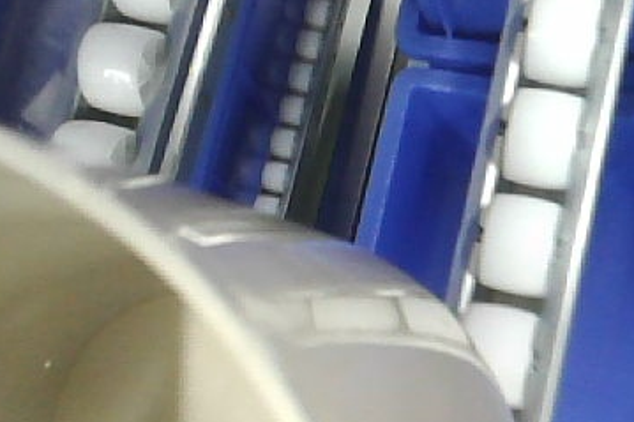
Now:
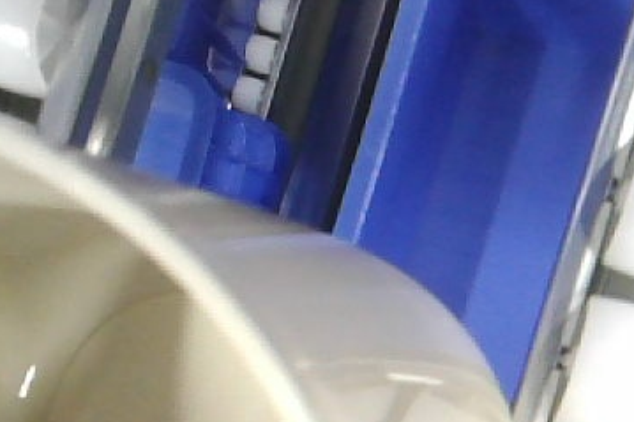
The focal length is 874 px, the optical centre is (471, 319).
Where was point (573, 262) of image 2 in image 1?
[464, 287]
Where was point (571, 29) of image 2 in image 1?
hidden
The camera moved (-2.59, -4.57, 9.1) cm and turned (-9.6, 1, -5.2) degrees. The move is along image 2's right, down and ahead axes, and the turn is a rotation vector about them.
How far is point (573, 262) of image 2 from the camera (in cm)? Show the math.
In image 1: (464, 287)
Lens distortion: small
With the camera's turn undone = (464, 287) rotated by (9.6, -1, 5.2) degrees = (458, 137)
Disparity in y = 137 - 262 = -125 px
Pixels from centre = 137 - 319 = -182 px
Depth = (focal length * move down - pixels from centre * move ahead) / disparity = (874 * (-4.57) - (-182) * 9.1) / (-125) = (-3994.18 - (-1656.2)) / (-125) = -2337.98 / (-125) = 18.7 cm
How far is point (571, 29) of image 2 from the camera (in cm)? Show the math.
In image 1: hidden, so can't triangulate
Depth ~ 67.6 cm
